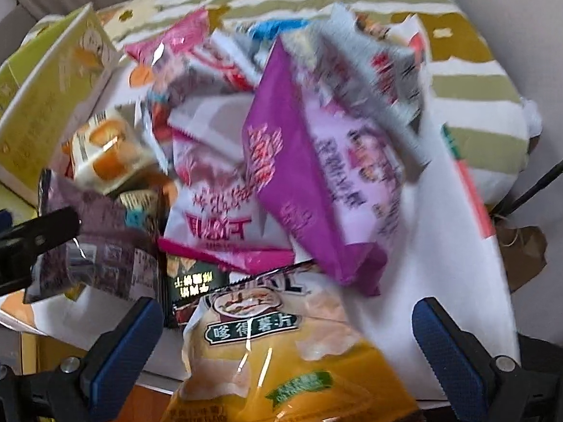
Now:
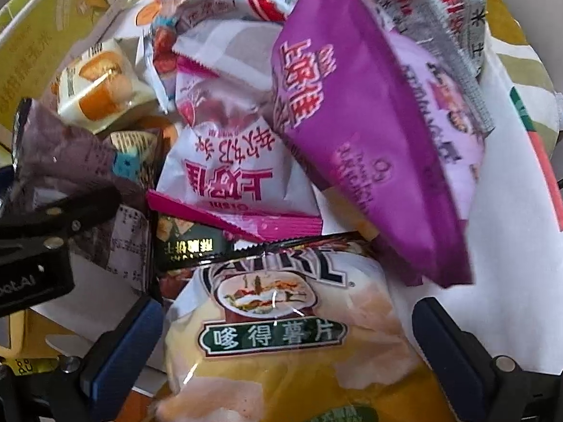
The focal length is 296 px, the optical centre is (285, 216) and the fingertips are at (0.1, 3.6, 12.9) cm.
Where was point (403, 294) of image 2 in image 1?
[362, 301]
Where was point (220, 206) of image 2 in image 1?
[214, 246]
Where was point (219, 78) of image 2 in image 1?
[207, 146]
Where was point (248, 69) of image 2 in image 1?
[227, 141]
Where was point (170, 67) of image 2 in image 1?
[166, 135]
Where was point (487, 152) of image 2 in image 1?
[425, 182]
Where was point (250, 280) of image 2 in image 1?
[235, 295]
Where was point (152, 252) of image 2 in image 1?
[163, 285]
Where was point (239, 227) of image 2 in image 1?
[230, 262]
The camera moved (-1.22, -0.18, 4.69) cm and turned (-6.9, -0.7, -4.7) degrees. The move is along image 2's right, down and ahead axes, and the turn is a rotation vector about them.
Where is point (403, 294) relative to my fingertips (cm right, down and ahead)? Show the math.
Match in image 1: (362, 301)
Lens distortion: too large to triangulate
Estimated depth: about 14.4 cm
Right of the camera: about 6.2 cm
Down from the camera: about 4.1 cm
Offset = (right, down, depth) - fingertips = (6.2, 4.1, 14.4) - (0.1, 3.6, 12.9) = (6.1, 0.5, 1.5) cm
Between the fingers? no
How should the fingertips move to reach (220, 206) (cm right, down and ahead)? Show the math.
Match in image 1: (214, 246)
Lens distortion: small
Without the rotation = (214, 246) rotated by (6.9, 0.7, 4.7) degrees = (217, 205)
Parallax in x = 217 - 220 = -3 px, too small to triangulate
Estimated depth: about 16.0 cm
Right of the camera = (x - centre x) * depth / focal length = (220 - 285) * 16.0 / 296 = -3.5 cm
Down from the camera = (y - centre y) * depth / focal length = (206 - 216) * 16.0 / 296 = -0.5 cm
Offset = (right, down, depth) - fingertips = (-3.5, -0.5, 16.0) - (0.1, 3.6, 12.9) = (-3.6, -4.1, 3.1) cm
Between the fingers? no
